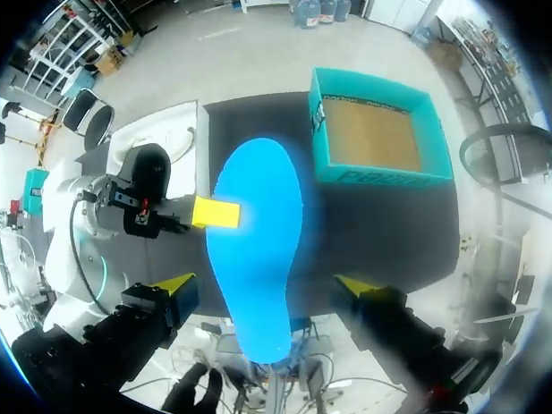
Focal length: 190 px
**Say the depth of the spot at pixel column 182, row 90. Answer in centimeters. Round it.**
It's 136 centimeters away.

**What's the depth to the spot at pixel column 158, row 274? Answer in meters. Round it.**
It's about 0.52 meters away.

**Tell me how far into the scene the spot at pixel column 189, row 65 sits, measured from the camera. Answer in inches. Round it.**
Close to 55 inches.

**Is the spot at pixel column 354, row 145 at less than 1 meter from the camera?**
Yep

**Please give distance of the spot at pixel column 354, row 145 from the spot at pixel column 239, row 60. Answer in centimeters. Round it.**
roughly 158 centimeters

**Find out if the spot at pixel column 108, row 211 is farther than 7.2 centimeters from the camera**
Yep

